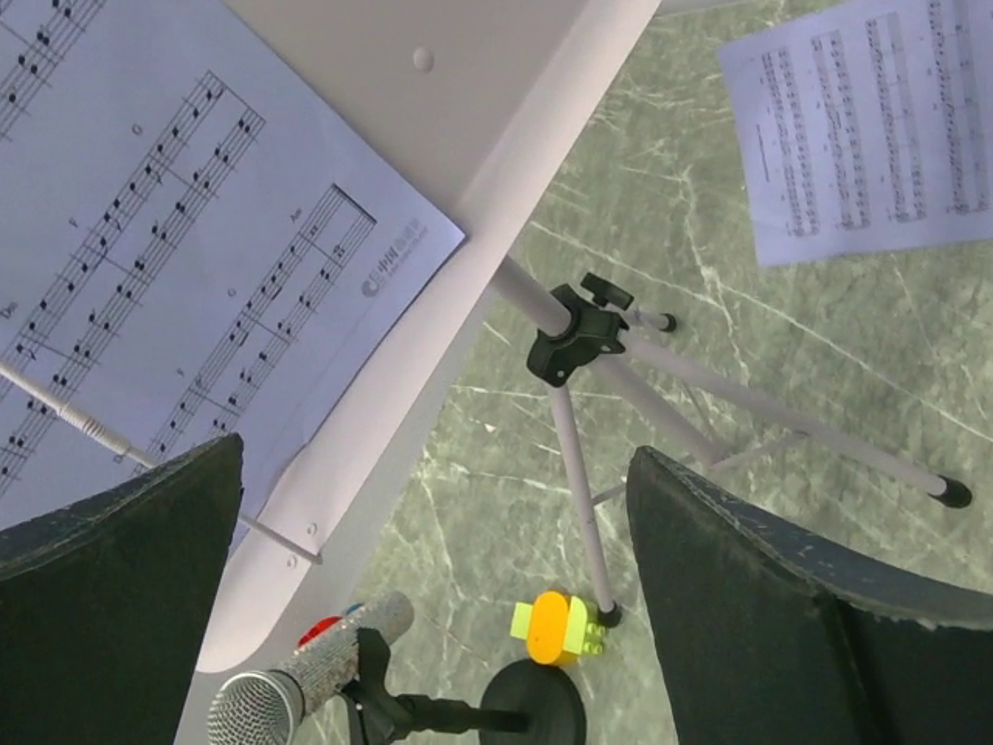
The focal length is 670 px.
the orange-and-yellow-green block aperture needed ... 87 mm
3D distance between the orange-and-yellow-green block at column 556, row 624 and the sheet-music page at column 86, row 171 ... 538 mm
closer to camera (the sheet-music page at column 86, row 171 vs the orange-and-yellow-green block) ... The sheet-music page
